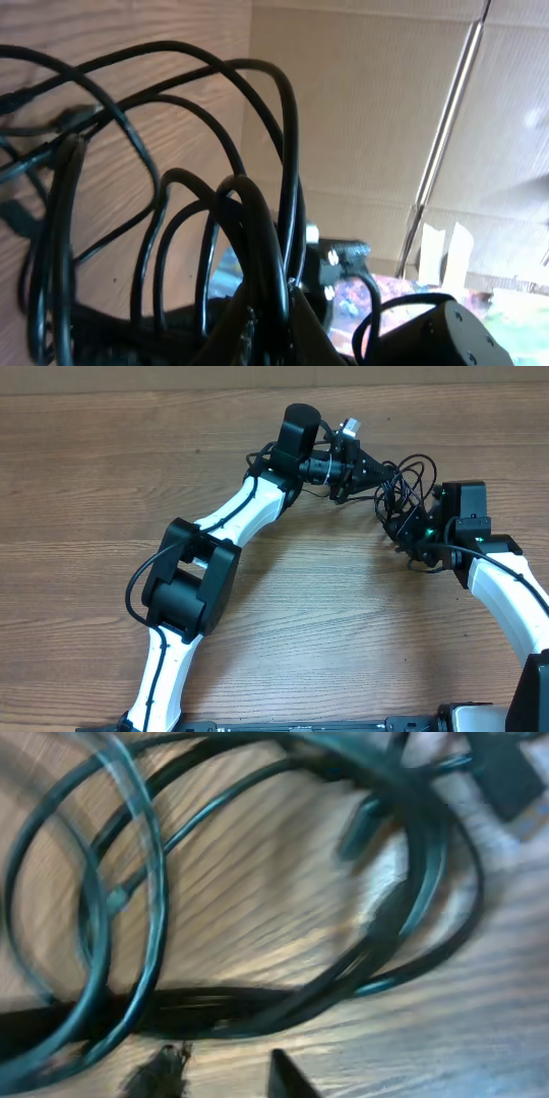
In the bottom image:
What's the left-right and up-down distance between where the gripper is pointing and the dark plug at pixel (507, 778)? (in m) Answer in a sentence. Jog 0.095 m right and 0.068 m up.
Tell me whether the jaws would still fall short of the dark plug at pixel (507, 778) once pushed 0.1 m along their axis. no
